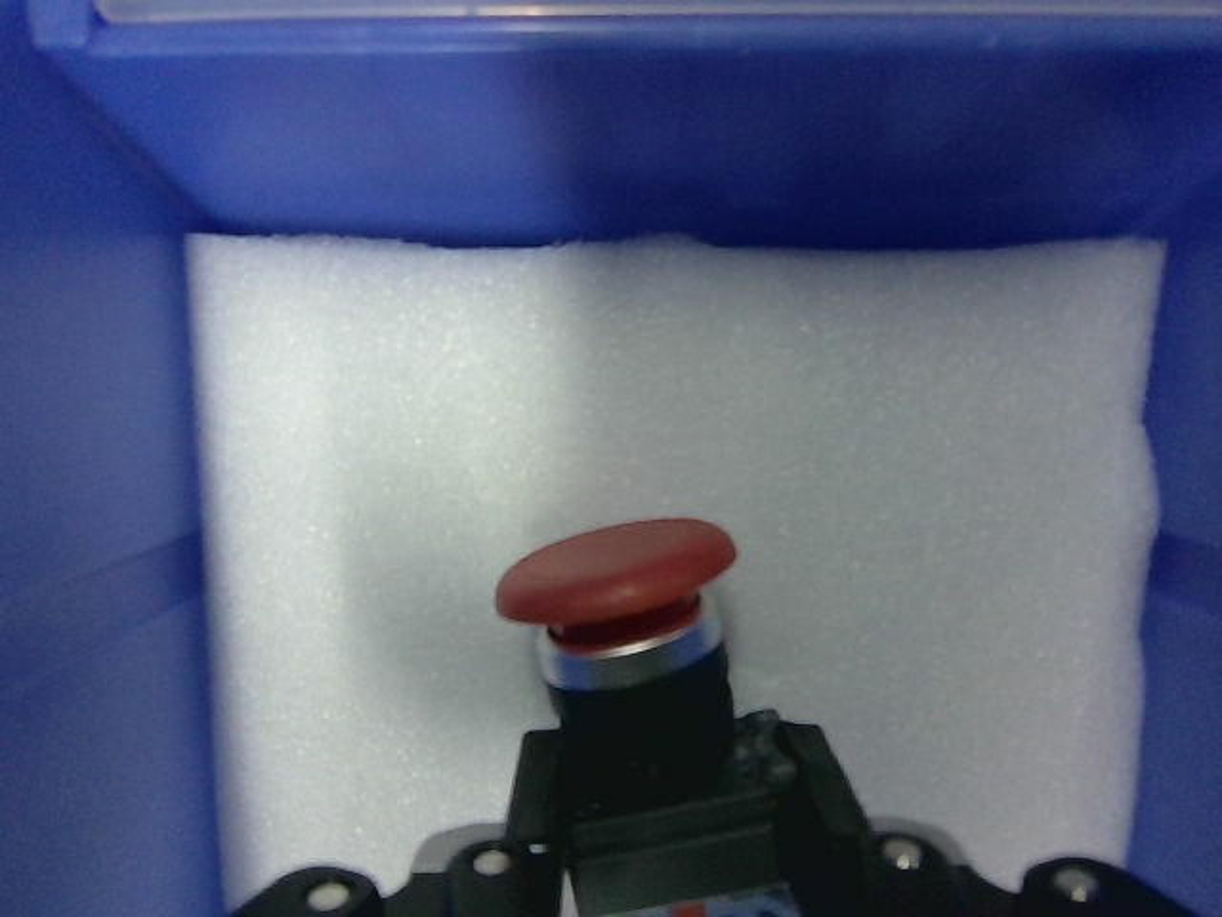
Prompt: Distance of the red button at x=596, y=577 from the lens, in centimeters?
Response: Seen from the camera, the red button at x=596, y=577 lies at a depth of 13.8cm.

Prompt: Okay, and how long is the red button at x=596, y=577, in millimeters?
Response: The estimate for the length of the red button at x=596, y=577 is 35mm.

